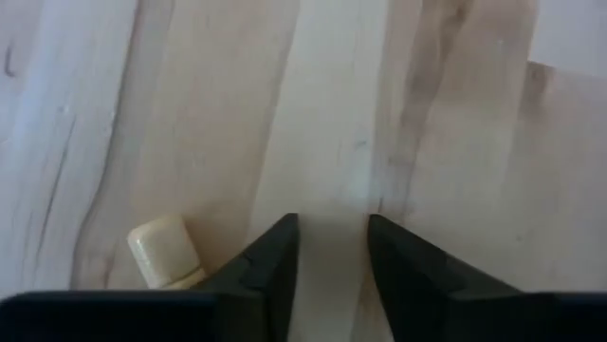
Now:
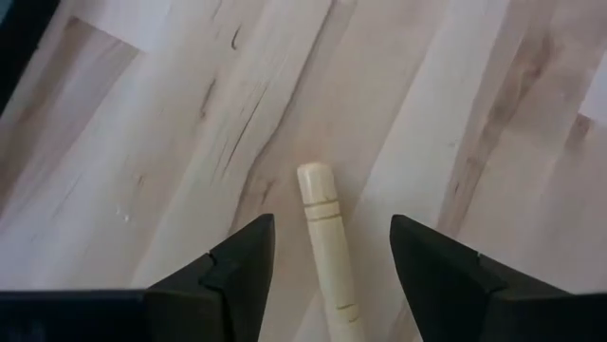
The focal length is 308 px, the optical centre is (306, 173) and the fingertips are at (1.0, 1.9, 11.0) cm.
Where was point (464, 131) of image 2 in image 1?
[374, 122]
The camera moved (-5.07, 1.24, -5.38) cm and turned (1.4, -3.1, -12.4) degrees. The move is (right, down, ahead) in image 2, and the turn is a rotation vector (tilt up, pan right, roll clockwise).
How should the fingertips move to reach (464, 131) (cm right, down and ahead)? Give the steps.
In image 1: (374, 122)
Lens distortion: small
Corrected for the turn = (374, 122) rotated by (-1.4, 3.1, 12.4) degrees = (400, 147)
Shift in x = 400 - 464 = -64 px
Pixels from centre = 400 - 306 = 94 px
Depth = (focal length * move right - pixels from centre * move ahead) / shift = (308 * (-5.07) - 94 * (-5.38)) / (-64) = (-1561.56 - (-505.72)) / (-64) = -1055.84 / (-64) = 16.5 cm
Right of the camera = (x - centre x) * depth / focal length = (464 - 306) * 16.5 / 308 = 8.5 cm
Down from the camera = (y - centre y) * depth / focal length = (131 - 173) * 16.5 / 308 = -2.2 cm
From the fingertips = (right, down, depth) - fingertips = (8.5, -2.2, 16.5) - (1.0, 1.9, 11.0) = (7.5, -4.1, 5.5) cm
Between the fingers? no
